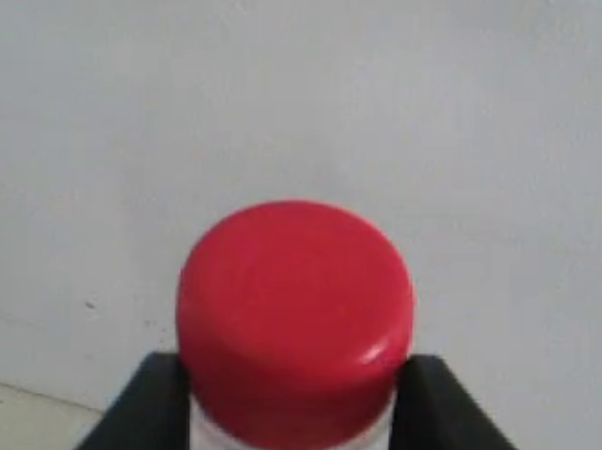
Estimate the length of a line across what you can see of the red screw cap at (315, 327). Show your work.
Actual span ≈ 2.9 cm
Opposite edges: (177, 327), (413, 327)
Apparent span = 413 - 177 = 236 px
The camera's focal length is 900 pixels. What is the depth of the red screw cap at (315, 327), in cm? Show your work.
Distance from the camera = focal length · actual span / apparent span = 900 · 2.9 / 236 = 11.1 cm
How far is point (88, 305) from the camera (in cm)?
33.2
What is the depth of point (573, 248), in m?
0.249
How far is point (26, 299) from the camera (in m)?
0.340
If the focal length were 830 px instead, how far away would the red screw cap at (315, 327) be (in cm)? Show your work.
Distance from the camera = focal length · actual span / apparent span = 830 · 2.9 / 236 = 10.2 cm
